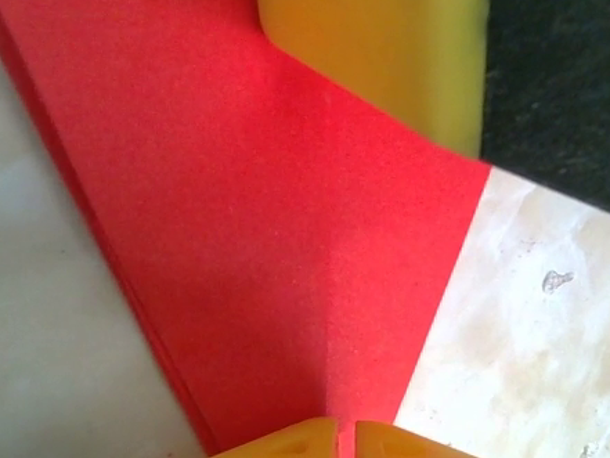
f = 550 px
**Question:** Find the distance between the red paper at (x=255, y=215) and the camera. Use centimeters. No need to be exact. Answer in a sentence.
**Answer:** Seen from the camera, the red paper at (x=255, y=215) lies at a depth of 8 centimeters.

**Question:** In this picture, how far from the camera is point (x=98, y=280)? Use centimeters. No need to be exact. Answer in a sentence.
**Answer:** From the lens, point (x=98, y=280) is about 7 centimeters away.

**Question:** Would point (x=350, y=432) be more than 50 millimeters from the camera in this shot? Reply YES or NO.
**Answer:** YES

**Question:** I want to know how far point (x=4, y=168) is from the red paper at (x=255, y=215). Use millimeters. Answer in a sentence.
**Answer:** The segment joining point (x=4, y=168) and the red paper at (x=255, y=215) has a length of 33 millimeters.

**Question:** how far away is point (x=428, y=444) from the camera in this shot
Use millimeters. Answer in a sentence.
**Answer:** In camera coordinates, point (x=428, y=444) has a depth of 78 millimeters.

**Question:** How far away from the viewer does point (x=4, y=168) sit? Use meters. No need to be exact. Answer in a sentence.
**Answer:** Point (x=4, y=168) sits 0.06 meters from the camera.

